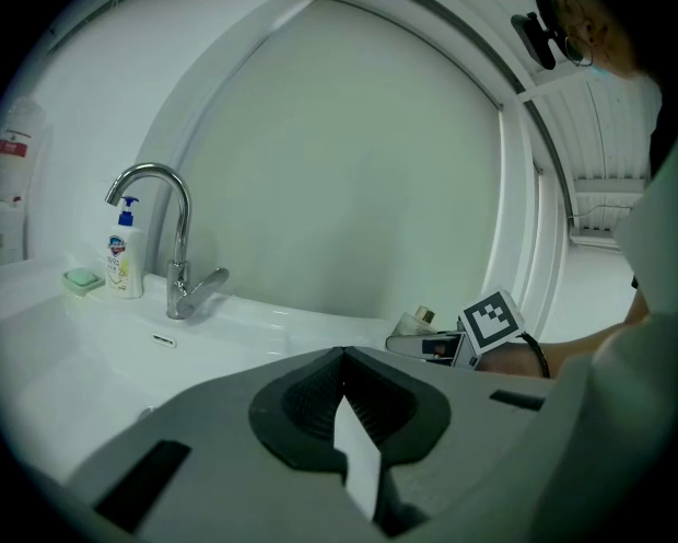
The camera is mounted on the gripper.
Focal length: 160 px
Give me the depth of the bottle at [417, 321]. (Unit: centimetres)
25.2 cm
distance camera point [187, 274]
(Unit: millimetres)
253 mm
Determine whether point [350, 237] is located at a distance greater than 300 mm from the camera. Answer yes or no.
yes
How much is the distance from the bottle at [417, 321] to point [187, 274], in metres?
0.428 m
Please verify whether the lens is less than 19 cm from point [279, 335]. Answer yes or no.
no
